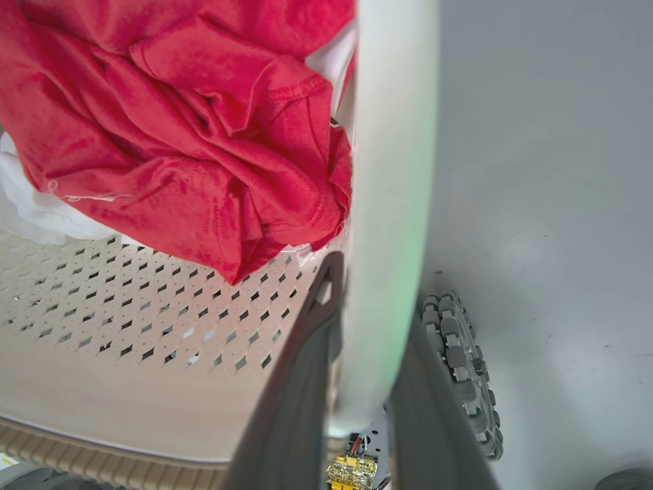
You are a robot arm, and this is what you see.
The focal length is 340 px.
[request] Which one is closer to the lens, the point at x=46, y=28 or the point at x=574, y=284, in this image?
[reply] point at x=46, y=28
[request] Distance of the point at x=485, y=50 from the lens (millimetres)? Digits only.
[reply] 350
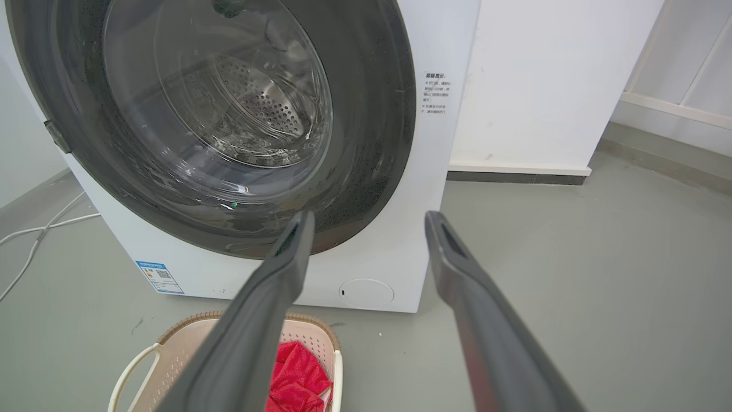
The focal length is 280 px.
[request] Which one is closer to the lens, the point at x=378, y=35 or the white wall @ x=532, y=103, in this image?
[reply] point at x=378, y=35
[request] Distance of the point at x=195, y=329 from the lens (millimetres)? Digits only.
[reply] 487
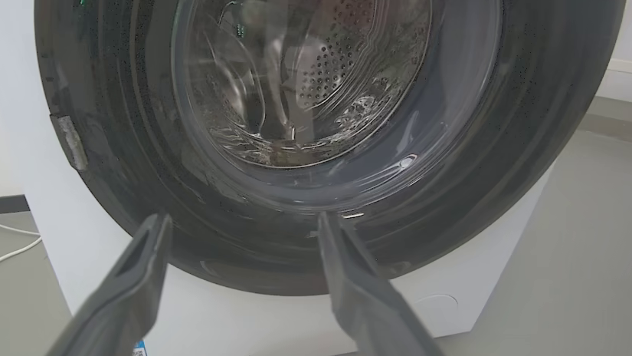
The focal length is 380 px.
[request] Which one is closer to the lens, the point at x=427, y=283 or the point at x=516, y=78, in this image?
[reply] point at x=516, y=78
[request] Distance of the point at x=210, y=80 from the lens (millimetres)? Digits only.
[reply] 357
